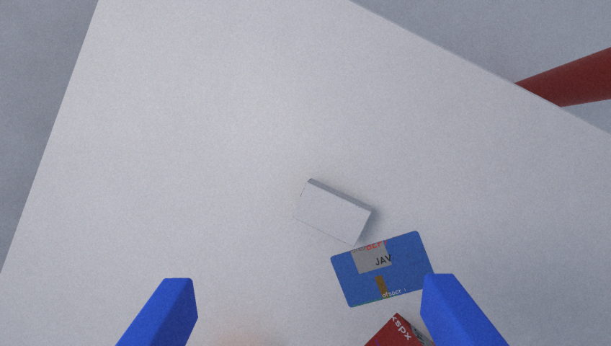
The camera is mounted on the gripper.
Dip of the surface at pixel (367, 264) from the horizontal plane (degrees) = 0 deg
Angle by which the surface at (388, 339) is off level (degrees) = 39 deg
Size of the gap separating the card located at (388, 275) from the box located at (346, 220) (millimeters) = 10 millimetres
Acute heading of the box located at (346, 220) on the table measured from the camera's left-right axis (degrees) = 24 deg
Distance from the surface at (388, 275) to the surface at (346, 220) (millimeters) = 74 millimetres
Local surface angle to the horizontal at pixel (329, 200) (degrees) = 0 deg
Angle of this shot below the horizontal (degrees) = 77 deg
